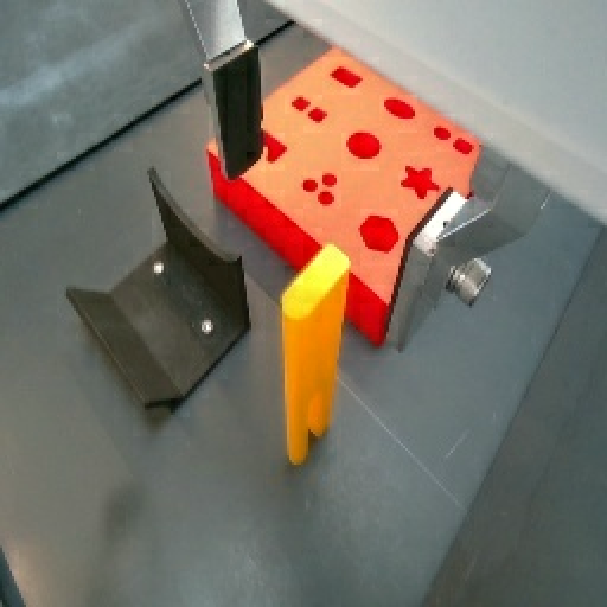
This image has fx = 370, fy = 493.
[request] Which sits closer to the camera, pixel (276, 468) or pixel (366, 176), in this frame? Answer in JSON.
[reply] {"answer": "pixel (276, 468)"}
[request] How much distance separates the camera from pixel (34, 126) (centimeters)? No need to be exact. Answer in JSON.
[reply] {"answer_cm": 42}
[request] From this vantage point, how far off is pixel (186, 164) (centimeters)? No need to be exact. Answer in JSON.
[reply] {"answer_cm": 45}
